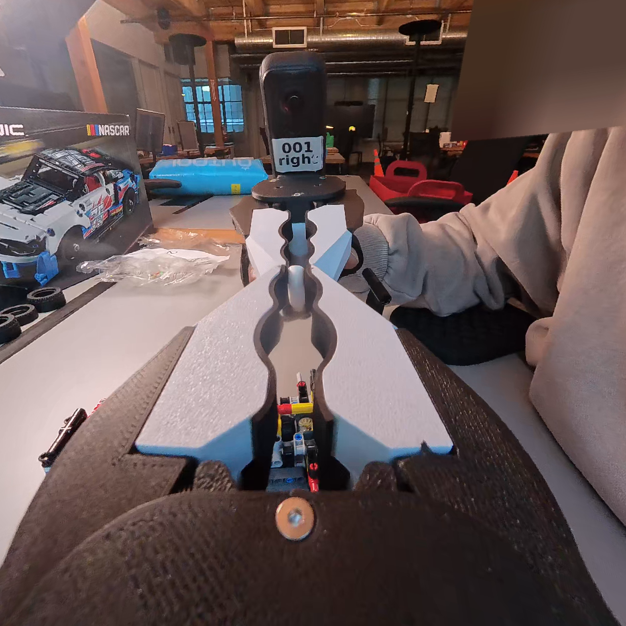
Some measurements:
the plastic bag seen at (155, 264) depth from viewpoint: 53.2 cm
pixel (2, 346) depth from viewpoint: 37.2 cm
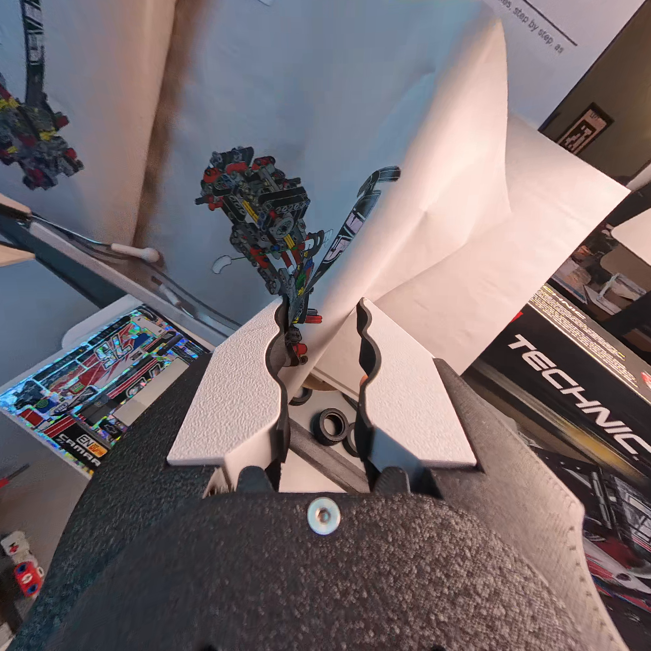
pixel (23, 430) depth from viewpoint: 25.0 cm
pixel (206, 200) depth from viewpoint: 17.0 cm
